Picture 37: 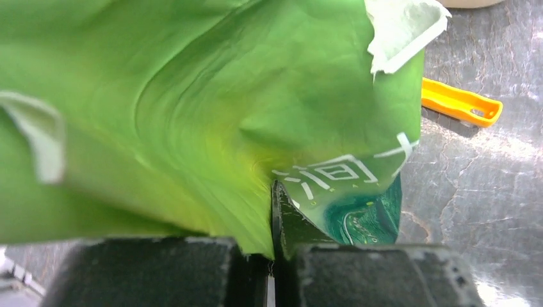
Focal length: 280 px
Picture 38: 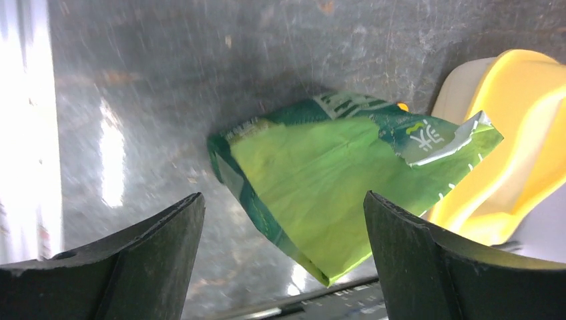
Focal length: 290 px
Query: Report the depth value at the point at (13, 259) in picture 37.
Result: ~0.439 metres
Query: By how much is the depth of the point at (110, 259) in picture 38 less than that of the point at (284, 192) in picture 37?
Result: 0.060 metres
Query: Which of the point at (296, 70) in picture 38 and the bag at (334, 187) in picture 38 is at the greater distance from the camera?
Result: The point at (296, 70) in picture 38
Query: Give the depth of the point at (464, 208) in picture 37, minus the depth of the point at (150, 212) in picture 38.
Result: -0.062 metres
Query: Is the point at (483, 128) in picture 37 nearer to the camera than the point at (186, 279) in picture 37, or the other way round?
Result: The point at (186, 279) in picture 37
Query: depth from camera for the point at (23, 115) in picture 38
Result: ~0.250 metres
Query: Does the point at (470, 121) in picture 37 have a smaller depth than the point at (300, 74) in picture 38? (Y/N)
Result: Y
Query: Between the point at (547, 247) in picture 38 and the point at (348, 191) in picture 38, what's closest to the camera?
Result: The point at (348, 191) in picture 38
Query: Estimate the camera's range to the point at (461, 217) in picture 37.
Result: ~0.265 metres
